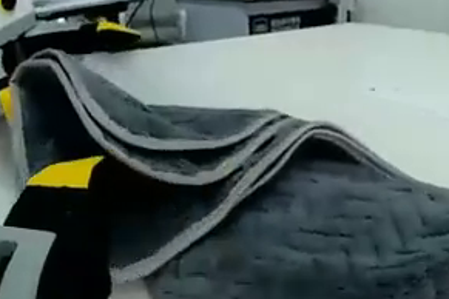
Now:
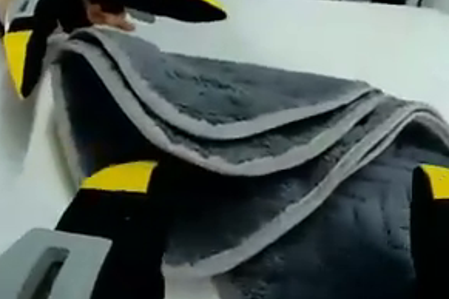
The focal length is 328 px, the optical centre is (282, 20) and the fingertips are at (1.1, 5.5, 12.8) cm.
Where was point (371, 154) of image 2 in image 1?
[267, 174]
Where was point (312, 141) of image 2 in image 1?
[217, 168]
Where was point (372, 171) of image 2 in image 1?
[275, 187]
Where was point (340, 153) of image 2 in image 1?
[238, 177]
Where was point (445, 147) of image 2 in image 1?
[350, 156]
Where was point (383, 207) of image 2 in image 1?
[285, 216]
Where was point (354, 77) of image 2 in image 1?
[263, 107]
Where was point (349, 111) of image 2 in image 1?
[251, 140]
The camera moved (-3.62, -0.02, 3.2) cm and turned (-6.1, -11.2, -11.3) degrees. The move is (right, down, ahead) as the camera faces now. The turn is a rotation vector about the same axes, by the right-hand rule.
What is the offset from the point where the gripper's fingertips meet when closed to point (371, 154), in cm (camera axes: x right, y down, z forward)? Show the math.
Same point in image 1: (267, 174)
Lens distortion: too large to triangulate
Depth by eye ≈ 14.6 cm
Right of the camera ≈ 4.3 cm
Down from the camera ≈ 6.6 cm
From the fingertips = (right, down, depth) - fingertips = (4.3, 6.6, 14.6) - (1.1, 5.5, 12.8) = (3.2, 1.1, 1.8) cm
Between the fingers? no
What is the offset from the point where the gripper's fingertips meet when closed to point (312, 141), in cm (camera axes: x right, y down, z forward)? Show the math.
Same point in image 1: (217, 168)
Lens distortion: too large to triangulate
Depth by eye ≈ 14.2 cm
Right of the camera ≈ 1.3 cm
Down from the camera ≈ 5.5 cm
From the fingertips = (right, down, depth) - fingertips = (1.3, 5.5, 14.2) - (1.1, 5.5, 12.8) = (0.2, 0.0, 1.4) cm
Between the fingers? maybe
